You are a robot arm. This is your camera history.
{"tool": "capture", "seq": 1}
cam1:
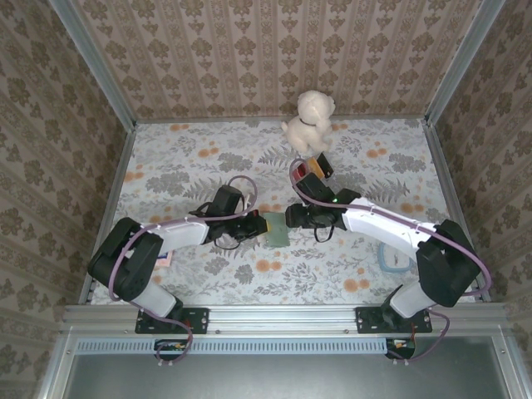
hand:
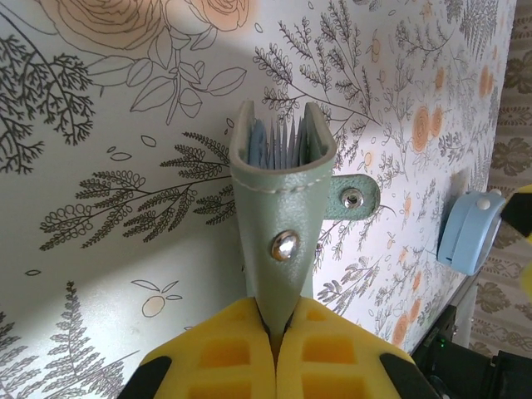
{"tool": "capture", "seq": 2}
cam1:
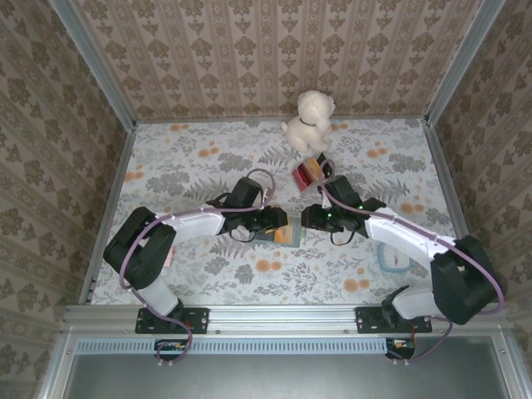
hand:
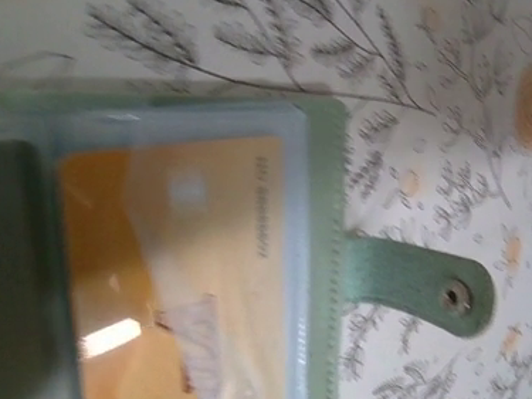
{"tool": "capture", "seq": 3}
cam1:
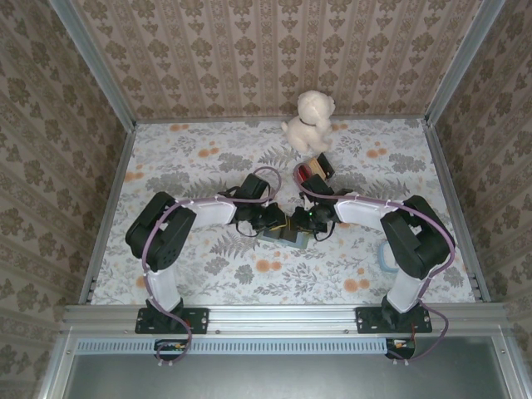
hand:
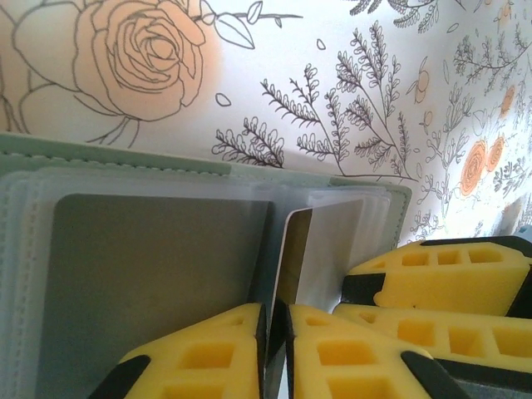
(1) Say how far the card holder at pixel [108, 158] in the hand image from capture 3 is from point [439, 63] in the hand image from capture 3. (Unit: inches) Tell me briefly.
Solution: Roughly 5.7 inches in a straight line.
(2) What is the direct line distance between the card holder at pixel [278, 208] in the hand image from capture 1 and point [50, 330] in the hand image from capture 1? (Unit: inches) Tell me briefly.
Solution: About 3.1 inches.
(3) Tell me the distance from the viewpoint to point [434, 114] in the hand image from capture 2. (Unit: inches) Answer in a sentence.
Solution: Point [434, 114] in the hand image from capture 2 sits about 7.6 inches away.
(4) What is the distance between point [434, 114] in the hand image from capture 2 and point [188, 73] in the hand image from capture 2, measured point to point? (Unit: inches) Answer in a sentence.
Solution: I get 4.0 inches.
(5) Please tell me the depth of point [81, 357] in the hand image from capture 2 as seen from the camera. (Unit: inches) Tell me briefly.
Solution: Roughly 4.3 inches.
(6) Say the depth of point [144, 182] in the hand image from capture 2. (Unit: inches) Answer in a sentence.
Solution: The depth is 4.5 inches.
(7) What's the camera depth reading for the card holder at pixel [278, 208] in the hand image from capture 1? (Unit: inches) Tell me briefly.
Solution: Around 2.4 inches.
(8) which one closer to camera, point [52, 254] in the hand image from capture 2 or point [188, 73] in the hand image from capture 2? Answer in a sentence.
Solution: Pretty sure it's point [52, 254] in the hand image from capture 2.
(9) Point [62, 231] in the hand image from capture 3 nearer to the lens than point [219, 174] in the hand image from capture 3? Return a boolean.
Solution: true
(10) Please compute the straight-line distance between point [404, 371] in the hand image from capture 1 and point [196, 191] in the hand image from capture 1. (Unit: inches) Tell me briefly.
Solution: About 3.5 inches apart.
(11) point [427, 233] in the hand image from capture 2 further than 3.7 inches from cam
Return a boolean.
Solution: true
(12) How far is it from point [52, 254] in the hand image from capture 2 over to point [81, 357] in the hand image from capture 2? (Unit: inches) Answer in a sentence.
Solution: It comes to 0.8 inches.
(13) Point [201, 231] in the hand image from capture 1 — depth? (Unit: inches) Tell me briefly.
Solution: 4.9 inches.
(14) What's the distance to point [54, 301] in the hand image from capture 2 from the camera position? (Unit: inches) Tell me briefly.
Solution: Maybe 4.1 inches.
